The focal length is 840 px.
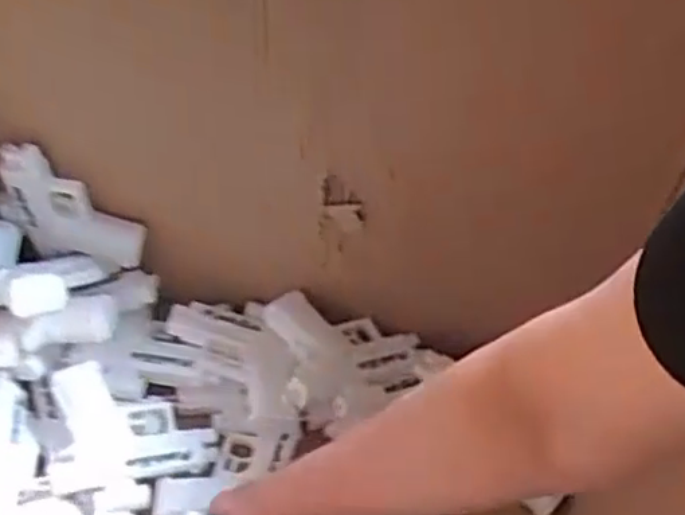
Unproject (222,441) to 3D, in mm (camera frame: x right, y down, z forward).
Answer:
(-110, 168, 762)

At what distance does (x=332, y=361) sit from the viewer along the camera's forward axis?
0.758 meters

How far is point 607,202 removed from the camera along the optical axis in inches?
36.56

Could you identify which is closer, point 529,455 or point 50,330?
point 529,455

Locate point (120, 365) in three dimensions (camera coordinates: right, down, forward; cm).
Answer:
(-20.7, 10.0, 77.5)

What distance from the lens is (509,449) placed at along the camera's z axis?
0.409 m

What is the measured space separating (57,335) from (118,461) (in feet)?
0.400

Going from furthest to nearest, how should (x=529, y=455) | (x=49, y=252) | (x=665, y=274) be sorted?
(x=49, y=252)
(x=529, y=455)
(x=665, y=274)

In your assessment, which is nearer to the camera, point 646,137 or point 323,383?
point 323,383

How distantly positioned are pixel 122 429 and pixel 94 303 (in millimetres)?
113

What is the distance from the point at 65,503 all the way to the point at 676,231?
58.0cm

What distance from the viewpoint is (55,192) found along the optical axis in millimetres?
724

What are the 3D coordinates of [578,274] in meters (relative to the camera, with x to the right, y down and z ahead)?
(0.273, 0.020, 0.977)

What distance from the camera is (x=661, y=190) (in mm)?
934

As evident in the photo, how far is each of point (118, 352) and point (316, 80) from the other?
311mm

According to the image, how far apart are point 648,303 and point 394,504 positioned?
0.731 feet

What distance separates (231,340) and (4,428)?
21.1 cm

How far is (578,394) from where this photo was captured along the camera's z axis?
0.380m

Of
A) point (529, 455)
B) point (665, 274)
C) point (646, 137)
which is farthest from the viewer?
point (646, 137)

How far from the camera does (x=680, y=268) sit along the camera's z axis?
0.314m

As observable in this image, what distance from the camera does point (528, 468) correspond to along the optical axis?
1.341ft

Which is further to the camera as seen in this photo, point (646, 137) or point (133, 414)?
point (646, 137)

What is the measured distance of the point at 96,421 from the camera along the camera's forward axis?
720 millimetres
